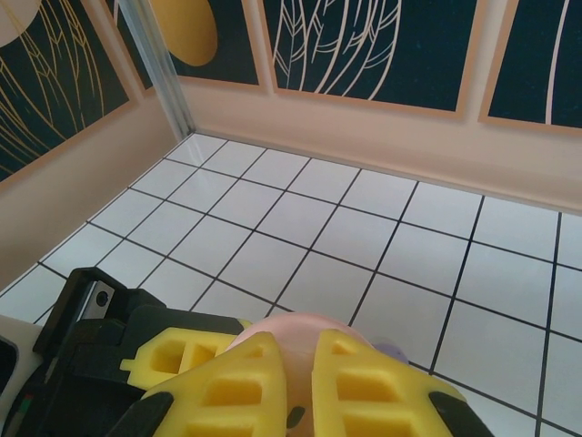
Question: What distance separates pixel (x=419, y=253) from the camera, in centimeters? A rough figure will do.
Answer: I'd estimate 49 cm.

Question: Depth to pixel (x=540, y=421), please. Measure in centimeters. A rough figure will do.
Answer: It's about 34 cm away.

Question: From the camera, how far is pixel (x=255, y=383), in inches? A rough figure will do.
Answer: It's about 3 in away.

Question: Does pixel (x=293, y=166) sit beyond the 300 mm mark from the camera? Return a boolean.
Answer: True

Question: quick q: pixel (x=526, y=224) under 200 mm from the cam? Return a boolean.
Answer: False

